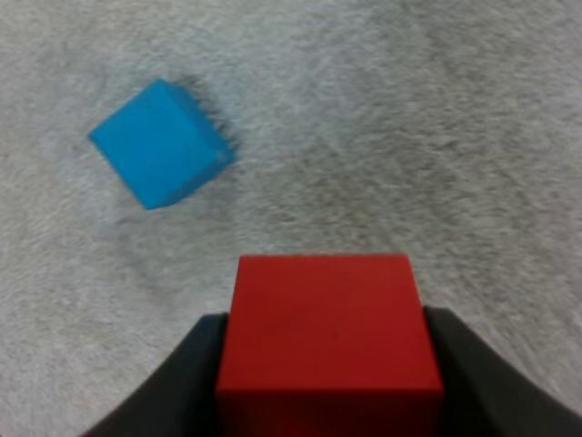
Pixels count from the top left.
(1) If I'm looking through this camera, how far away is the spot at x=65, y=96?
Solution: 10.0 inches
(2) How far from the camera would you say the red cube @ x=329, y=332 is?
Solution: 4.3 inches
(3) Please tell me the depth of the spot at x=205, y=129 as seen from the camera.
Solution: 9.1 inches
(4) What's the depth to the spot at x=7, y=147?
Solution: 10.1 inches
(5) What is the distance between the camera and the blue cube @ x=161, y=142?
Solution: 8.6 inches
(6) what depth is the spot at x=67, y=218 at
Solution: 10.2 inches
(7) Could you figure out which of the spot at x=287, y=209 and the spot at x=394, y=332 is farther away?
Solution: the spot at x=287, y=209
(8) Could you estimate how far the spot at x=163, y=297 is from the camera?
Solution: 10.3 inches
